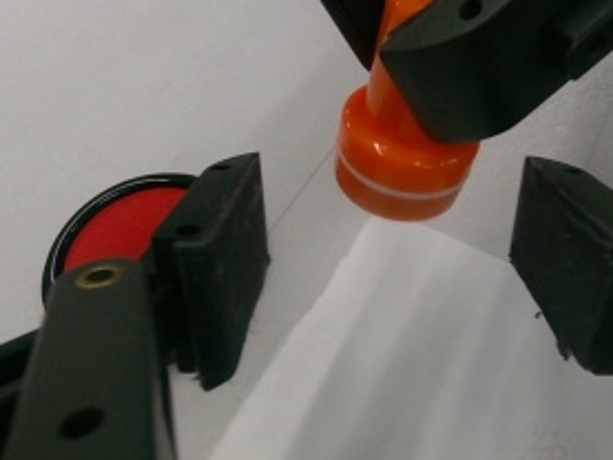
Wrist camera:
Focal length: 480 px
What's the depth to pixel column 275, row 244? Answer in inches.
The camera is 6.9 in from pixel column 275, row 244.
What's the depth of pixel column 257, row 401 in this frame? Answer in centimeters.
The camera is 14.7 cm from pixel column 257, row 401.
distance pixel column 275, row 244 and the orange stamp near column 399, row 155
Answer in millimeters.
My estimate is 102 mm.
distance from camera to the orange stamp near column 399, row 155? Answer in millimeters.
79 mm, roughly.
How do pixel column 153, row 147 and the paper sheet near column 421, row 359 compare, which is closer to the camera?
The paper sheet near column 421, row 359.
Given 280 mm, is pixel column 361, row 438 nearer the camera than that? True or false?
True
